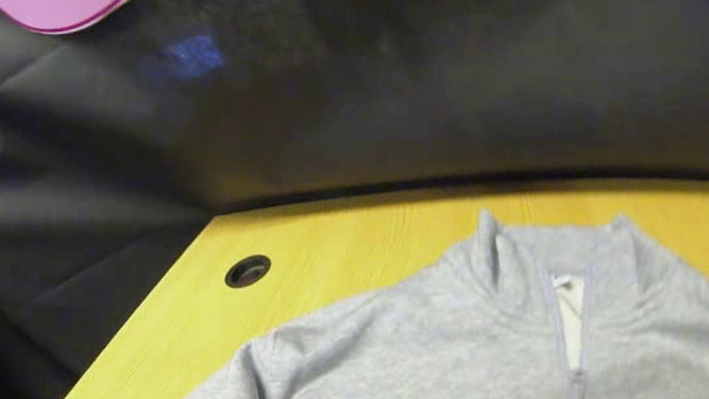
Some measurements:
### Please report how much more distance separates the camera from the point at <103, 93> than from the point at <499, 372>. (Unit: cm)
15.1

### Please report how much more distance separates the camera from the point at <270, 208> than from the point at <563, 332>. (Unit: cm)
28.8

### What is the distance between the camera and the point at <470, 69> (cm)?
36.3

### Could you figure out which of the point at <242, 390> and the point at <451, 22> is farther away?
point at <451, 22>

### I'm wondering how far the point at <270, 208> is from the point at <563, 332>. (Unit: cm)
39.3

